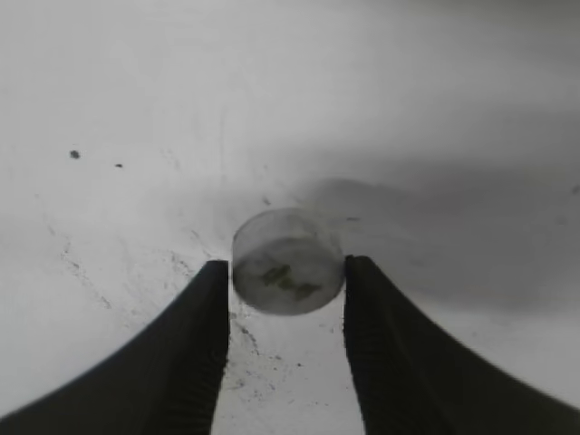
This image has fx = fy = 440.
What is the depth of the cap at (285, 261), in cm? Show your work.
Actual span ≈ 2.9 cm
Edge pixels: (232, 261), (343, 261)
Apparent span = 343 − 232 = 111 px
Depth = focal length × actual span ÷ apparent span = 440 × 2.9 ÷ 111 = 11.5 cm
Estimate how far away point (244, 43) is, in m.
0.112
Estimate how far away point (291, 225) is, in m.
0.111
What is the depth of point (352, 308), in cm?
10.9
